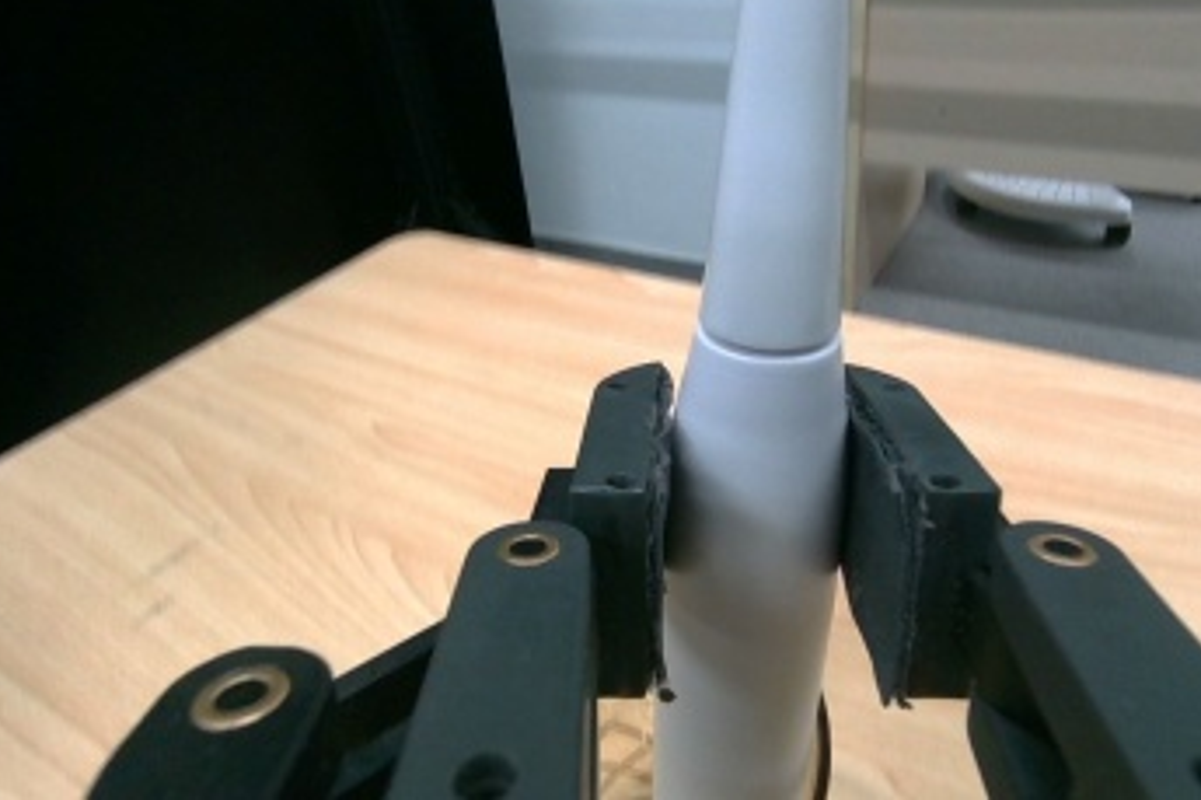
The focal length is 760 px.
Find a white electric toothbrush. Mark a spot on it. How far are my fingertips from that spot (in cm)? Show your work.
Where the fingertips would meet: at (742, 424), depth ≈ 11.2 cm
White electric toothbrush: at (759, 396), depth ≈ 8.6 cm
Ahead = object depth − fingertip depth = 8.6 − 11.2 = -2.6 cm
Right of the fingertips ≈ 0.0 cm
Down from the fingertips ≈ -0.5 cm
Straight-line distance = √(ahead² + right² + down²) = √((-2.6)² + 0.0² + (-0.5)²) = 2.6 cm
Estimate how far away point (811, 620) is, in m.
0.10
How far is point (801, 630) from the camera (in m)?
0.10
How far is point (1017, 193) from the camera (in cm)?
155.7
